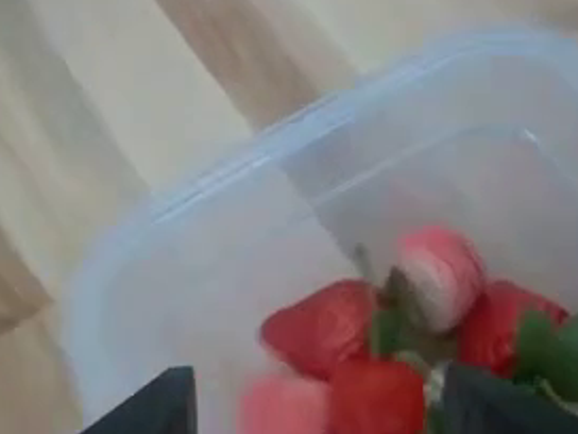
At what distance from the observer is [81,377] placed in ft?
0.43

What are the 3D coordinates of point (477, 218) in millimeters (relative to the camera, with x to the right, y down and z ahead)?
(60, 1, 226)

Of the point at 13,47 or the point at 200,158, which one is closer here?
the point at 200,158

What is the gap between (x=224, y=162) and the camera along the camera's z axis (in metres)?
0.15

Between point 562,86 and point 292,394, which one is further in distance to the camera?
point 292,394

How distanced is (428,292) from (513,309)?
21 mm

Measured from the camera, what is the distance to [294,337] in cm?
18.7

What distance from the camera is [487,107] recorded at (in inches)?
6.38

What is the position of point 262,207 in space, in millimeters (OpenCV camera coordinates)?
(-6, -2, 153)

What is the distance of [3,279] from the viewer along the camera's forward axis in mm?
240

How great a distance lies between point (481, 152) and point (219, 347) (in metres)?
0.11

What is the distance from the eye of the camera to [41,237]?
245 millimetres

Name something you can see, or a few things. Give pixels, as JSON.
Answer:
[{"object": "clear tupperware", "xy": [211, 205]}]

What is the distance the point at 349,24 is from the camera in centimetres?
26.7

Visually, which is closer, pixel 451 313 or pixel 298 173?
pixel 298 173

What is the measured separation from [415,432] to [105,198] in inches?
5.60

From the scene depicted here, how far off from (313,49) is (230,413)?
13.7cm

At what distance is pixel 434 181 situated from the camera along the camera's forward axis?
0.23 m
